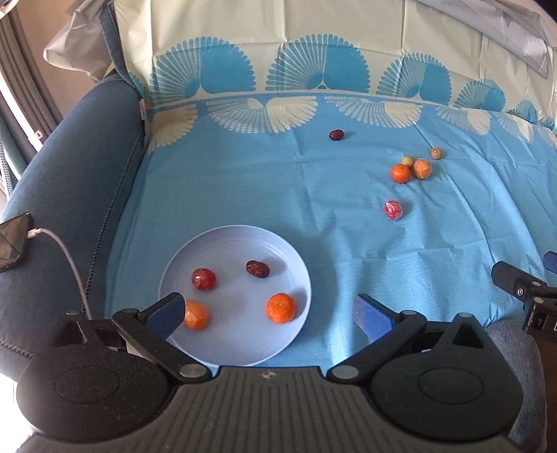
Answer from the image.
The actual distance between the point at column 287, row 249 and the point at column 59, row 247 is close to 31 centimeters.
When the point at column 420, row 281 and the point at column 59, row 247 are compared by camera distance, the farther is the point at column 420, row 281.
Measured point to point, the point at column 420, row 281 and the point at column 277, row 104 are 50 centimeters apart.
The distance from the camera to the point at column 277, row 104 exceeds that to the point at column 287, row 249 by 23 centimeters.
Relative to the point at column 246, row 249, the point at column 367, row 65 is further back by 17 centimeters.
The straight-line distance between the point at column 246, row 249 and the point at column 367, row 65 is 56 centimeters.
